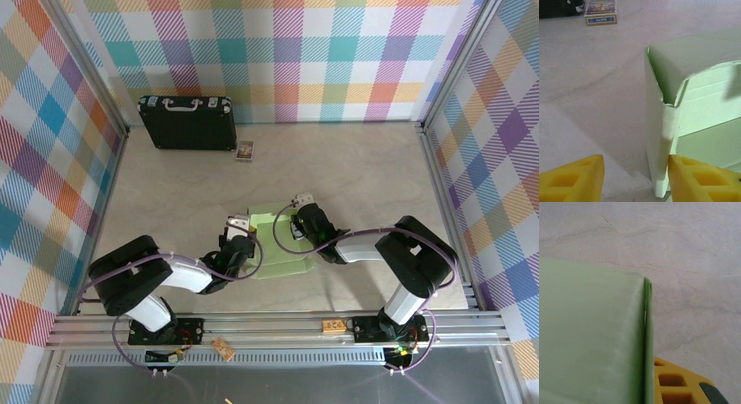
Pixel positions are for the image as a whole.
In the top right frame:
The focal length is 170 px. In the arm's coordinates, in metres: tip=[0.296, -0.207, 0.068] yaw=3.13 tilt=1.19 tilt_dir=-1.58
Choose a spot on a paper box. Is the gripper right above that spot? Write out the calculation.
Paper box: pixel (704, 105)
Going straight down, the gripper lands at: (635, 189)
Error right in the picture ≈ 0.054 m
Error up in the picture ≈ 0.049 m
Picture right, in the arm's axes = (cos(yaw), sin(yaw)) = (cos(3.13), sin(3.13)) = (-1.000, 0.012)
Picture up, in the arm's axes = (-sin(yaw), cos(yaw)) = (-0.012, -1.000)
Move = error right × picture right + error up × picture up = 0.054 × (-1.000, 0.012) + 0.049 × (-0.012, -1.000) = (-0.055, -0.048) m
Goal = tip + move = (0.296, -0.207) + (-0.055, -0.048) = (0.241, -0.255) m
Distance to move = √((-0.055)² + (-0.048)²) = 0.073 m
Lined up (within 0.02 m)? 0.073 ≥ 0.02, so no
